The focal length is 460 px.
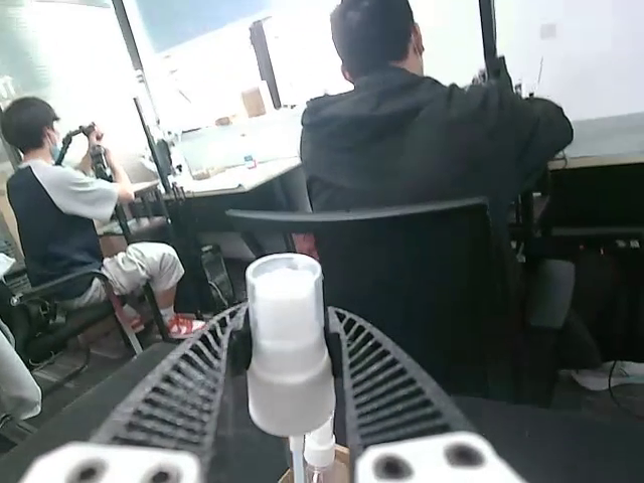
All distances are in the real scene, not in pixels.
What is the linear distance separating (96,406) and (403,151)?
592mm

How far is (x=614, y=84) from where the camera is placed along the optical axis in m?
1.658

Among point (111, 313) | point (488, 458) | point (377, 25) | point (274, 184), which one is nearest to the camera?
point (488, 458)

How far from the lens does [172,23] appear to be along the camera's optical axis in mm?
2712

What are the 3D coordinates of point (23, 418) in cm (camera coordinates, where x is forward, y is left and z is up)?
(165.6, 106.5, -66.0)

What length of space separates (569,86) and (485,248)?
1461 millimetres

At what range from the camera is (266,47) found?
2.534 m

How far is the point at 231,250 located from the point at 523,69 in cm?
162.2

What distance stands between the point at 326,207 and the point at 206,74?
2239mm

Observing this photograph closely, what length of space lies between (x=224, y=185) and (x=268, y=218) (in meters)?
1.443

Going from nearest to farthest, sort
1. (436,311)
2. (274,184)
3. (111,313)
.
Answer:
(436,311)
(111,313)
(274,184)

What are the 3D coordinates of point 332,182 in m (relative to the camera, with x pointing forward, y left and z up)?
(0.815, -0.029, 0.097)

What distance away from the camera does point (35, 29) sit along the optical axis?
2593 mm

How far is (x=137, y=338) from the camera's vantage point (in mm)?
2142

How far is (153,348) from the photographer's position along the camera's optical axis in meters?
0.744

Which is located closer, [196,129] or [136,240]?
[136,240]

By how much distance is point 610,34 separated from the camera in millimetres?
1604

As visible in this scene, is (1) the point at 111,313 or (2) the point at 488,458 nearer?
(2) the point at 488,458

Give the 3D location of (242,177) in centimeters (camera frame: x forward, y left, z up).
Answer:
(220.2, 36.0, 28.6)

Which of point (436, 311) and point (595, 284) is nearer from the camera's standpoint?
point (436, 311)

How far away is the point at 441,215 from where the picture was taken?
0.581 m

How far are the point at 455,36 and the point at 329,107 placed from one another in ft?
4.560

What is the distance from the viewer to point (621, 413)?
120.5 centimetres
